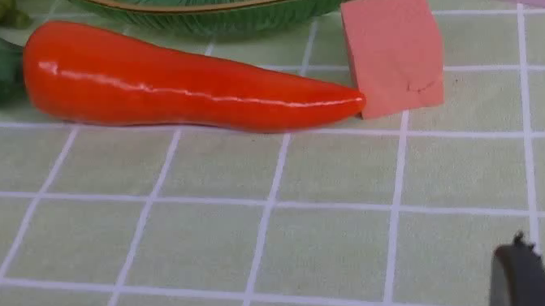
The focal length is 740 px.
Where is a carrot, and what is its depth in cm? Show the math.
Location: (102, 79)
Edge pixels: (115, 125), (133, 38)
Size in the image = √((133 - 115)² + (125 - 38)²) = 89 px
Actual size ≈ 3.8 cm
Distance from the camera = focal length × actual size / size in the image = 740 × 3.8 / 89 = 31.6 cm
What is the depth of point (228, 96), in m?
0.301
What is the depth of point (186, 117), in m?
0.310
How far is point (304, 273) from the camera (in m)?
0.259
